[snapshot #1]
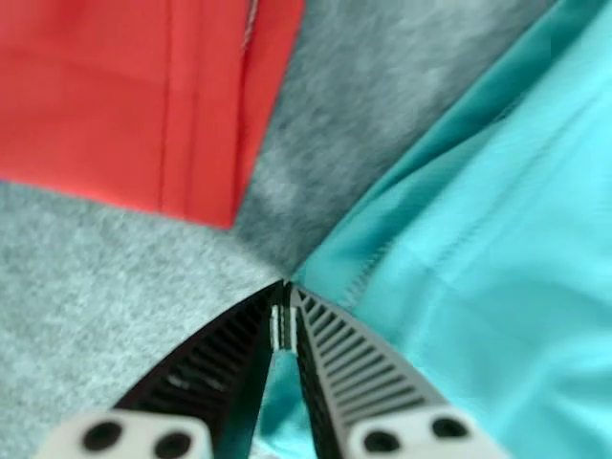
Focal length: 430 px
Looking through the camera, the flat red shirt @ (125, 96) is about 4.4 inches away.
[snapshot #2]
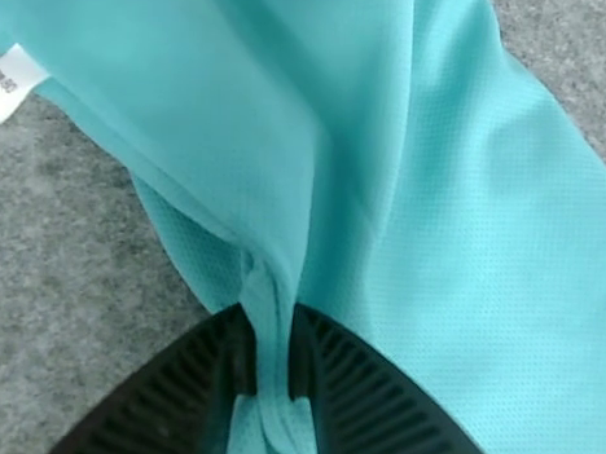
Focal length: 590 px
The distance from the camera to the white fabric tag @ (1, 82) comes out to 6.1 inches.
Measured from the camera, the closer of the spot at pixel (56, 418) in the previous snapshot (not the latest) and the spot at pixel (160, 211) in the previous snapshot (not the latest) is the spot at pixel (160, 211) in the previous snapshot (not the latest).
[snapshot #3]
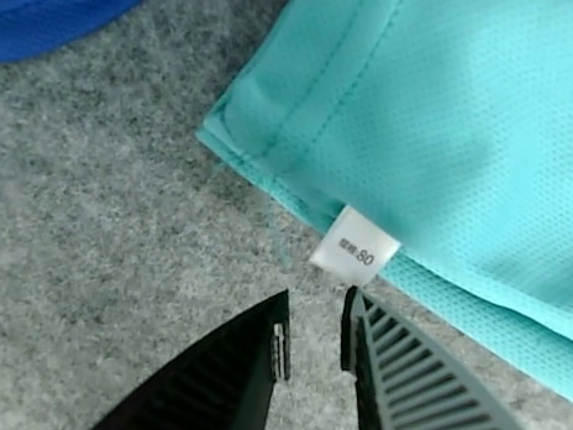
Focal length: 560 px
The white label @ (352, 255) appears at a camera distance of 5.1 inches.
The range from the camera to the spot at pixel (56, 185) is 5.5 inches.
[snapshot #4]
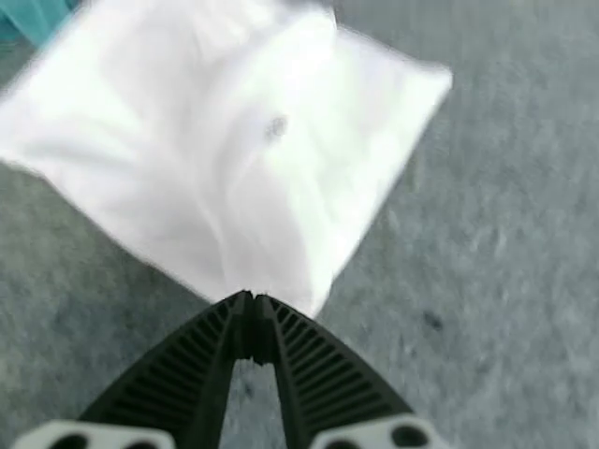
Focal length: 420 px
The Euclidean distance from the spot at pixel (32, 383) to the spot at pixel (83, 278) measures 1.7 inches.
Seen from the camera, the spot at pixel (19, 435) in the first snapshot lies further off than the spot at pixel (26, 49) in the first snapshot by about 1.5 inches.
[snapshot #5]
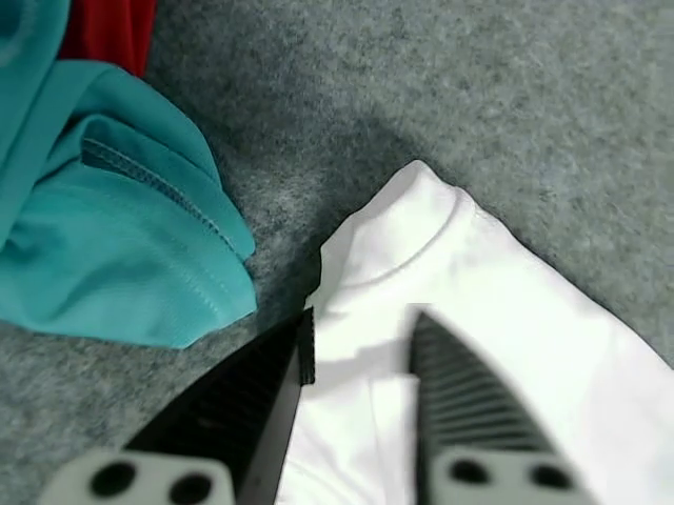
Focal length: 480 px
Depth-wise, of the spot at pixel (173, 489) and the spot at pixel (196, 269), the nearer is the spot at pixel (173, 489).
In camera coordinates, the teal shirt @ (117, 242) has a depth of 5.7 inches.
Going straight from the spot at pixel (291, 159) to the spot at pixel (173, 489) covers 5.1 inches.
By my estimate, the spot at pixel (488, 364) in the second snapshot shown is 5.7 inches from the camera.
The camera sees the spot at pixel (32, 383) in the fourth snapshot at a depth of 6.6 inches.
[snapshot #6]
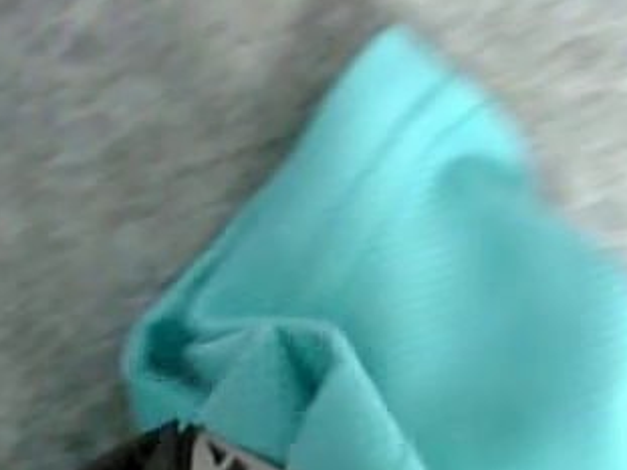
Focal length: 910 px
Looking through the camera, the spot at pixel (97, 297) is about 5.7 inches away.
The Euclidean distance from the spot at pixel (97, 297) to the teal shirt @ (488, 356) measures 2.5 inches.
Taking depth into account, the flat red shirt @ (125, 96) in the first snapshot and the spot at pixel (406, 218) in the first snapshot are 3.3 inches apart.
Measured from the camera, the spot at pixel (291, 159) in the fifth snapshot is 7.1 inches away.
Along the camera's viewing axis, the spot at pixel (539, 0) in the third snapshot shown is 4.3 inches out.
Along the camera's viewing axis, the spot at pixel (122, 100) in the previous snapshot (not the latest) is 5.6 inches out.
